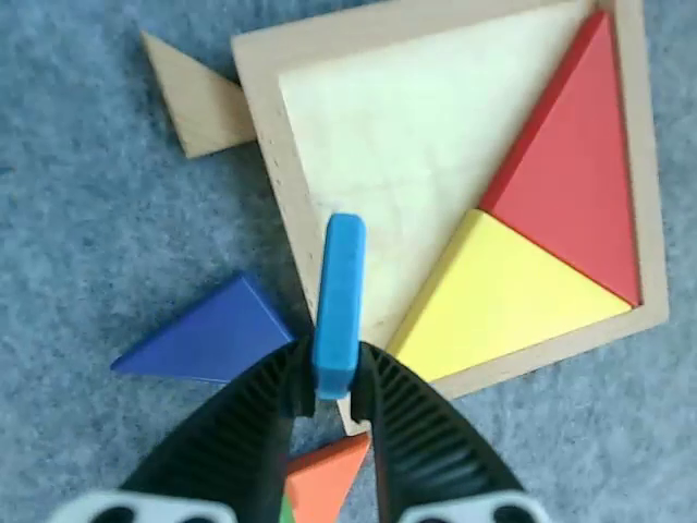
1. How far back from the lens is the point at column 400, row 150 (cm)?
Somewhere near 14.9 centimetres.
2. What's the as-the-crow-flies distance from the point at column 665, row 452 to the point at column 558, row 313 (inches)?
~3.4 inches
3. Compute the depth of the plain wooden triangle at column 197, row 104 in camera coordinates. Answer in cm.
13.4 centimetres or so.
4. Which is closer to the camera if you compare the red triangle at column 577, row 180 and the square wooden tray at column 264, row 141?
Pretty sure it's the square wooden tray.
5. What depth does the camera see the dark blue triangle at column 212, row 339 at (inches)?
Close to 5.7 inches.
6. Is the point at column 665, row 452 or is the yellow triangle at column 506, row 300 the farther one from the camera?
The point at column 665, row 452 is farther.
